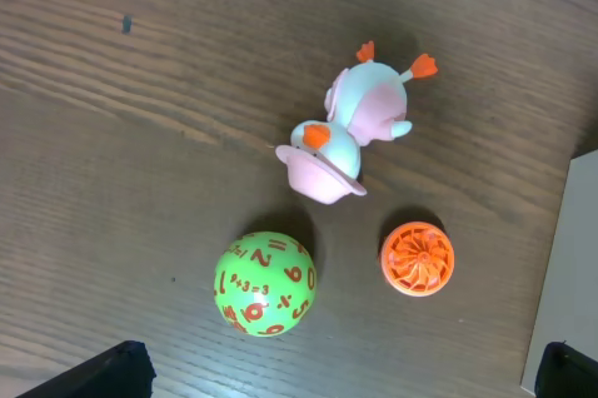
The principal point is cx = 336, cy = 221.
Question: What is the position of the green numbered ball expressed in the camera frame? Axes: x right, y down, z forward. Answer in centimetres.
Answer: (-4.1, 3.1, 23.1)

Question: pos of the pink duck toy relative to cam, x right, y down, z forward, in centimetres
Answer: (1.9, -8.2, 26.6)

